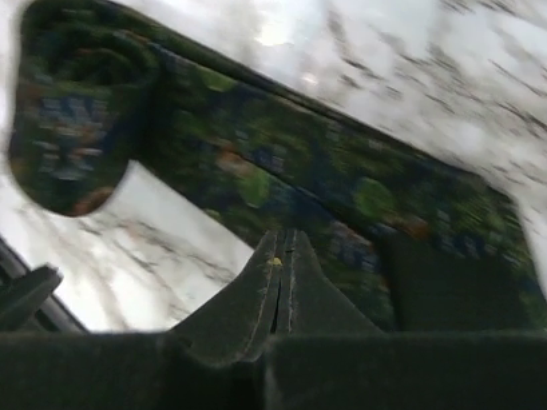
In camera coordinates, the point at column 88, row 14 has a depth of 236 mm.
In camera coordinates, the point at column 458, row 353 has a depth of 33 mm.
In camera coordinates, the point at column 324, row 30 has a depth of 190 mm.
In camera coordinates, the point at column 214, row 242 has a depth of 254 mm.
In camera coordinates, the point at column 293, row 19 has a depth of 196 mm.
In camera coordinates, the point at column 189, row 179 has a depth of 241 mm.
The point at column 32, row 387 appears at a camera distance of 34 mm.
